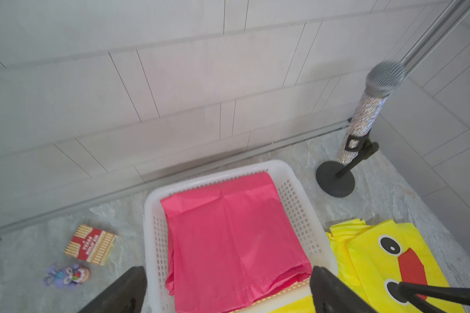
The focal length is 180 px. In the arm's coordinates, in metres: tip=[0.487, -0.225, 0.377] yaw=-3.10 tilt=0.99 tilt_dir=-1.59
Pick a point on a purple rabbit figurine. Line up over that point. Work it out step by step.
Purple rabbit figurine: pixel (67, 276)
Going straight down, the gripper lands at: (218, 276)
Gap right in the image ≈ -0.300 m
Gap up in the image ≈ 0.000 m
Image right, in the arm's axes = (cos(yaw), sin(yaw)) = (cos(-3.10), sin(-3.10)) = (-0.999, -0.042)
Image up, in the arm's axes = (-sin(yaw), cos(yaw)) = (0.042, -0.999)
Move = gap right * image right + gap up * image up = -0.300 * (-0.999, -0.042) + 0.000 * (0.042, -0.999) = (0.300, 0.013) m
Target = tip + move = (0.487, -0.225) + (0.300, 0.013) = (0.787, -0.212) m
Length of the move = sqrt(0.300^2 + 0.013^2) = 0.300 m
Already lined up (within 0.02 m)? 0.300 >= 0.02, so no
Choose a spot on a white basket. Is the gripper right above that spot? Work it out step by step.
White basket: pixel (298, 207)
Going straight down, the gripper lands at: (218, 276)
Gap right in the image ≈ 0.180 m
Gap up in the image ≈ 0.126 m
Image right, in the arm's axes = (cos(yaw), sin(yaw)) = (cos(-3.10), sin(-3.10)) = (-0.999, -0.042)
Image up, in the arm's axes = (-sin(yaw), cos(yaw)) = (0.042, -0.999)
Move = gap right * image right + gap up * image up = 0.180 * (-0.999, -0.042) + 0.126 * (0.042, -0.999) = (-0.175, -0.133) m
Target = tip + move = (0.487, -0.225) + (-0.175, -0.133) = (0.312, -0.358) m
Length of the move = sqrt((-0.175)^2 + (-0.133)^2) = 0.220 m
Lined up (within 0.02 m)? 0.220 >= 0.02, so no
